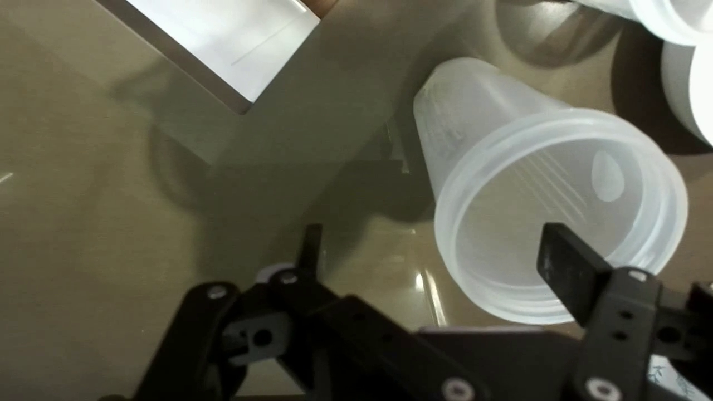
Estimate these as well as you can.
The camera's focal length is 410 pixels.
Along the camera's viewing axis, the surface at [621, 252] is 18 cm out.
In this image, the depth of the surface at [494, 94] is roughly 19 cm.
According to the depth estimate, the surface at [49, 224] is 37 cm from the camera.
